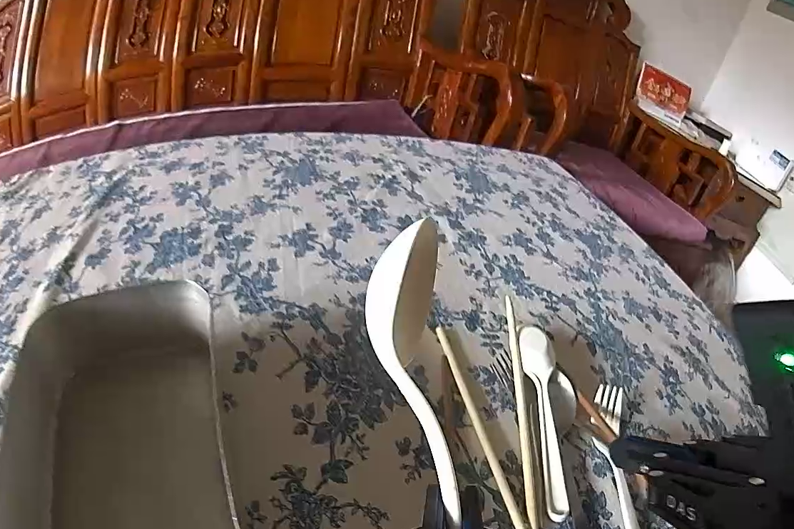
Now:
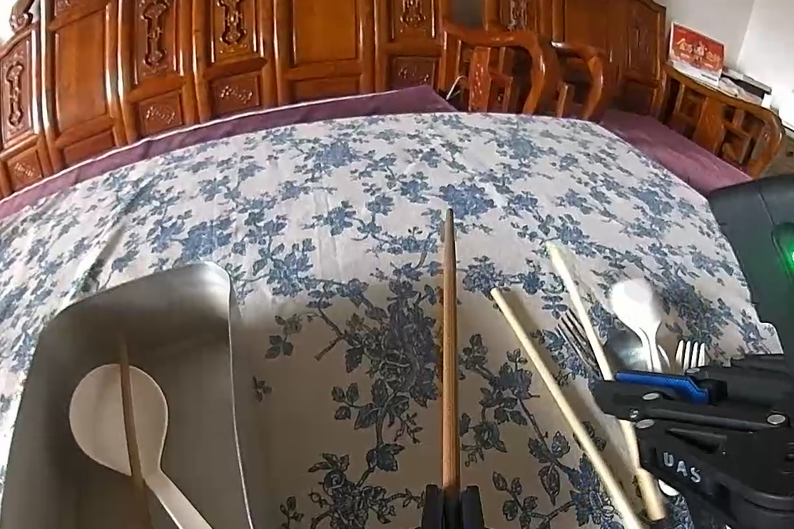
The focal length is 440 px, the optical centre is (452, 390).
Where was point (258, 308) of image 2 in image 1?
[226, 323]
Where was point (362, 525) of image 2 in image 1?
[317, 528]
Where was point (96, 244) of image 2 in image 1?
[69, 236]
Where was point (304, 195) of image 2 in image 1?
[271, 212]
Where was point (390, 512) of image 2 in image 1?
[341, 519]
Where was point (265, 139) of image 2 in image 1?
[237, 145]
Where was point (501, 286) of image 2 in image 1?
[445, 321]
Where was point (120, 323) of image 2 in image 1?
[101, 327]
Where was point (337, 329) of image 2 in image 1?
[297, 350]
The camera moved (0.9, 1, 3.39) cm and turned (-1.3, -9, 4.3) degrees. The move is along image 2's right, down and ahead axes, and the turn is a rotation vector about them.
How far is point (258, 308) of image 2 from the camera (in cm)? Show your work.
Match in image 1: (226, 323)
Lens distortion: too large to triangulate
Depth by eye ≈ 25.5 cm
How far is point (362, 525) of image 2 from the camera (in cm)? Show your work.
Match in image 1: (317, 528)
Lens distortion: too large to triangulate
Depth by eye ≈ 17.9 cm
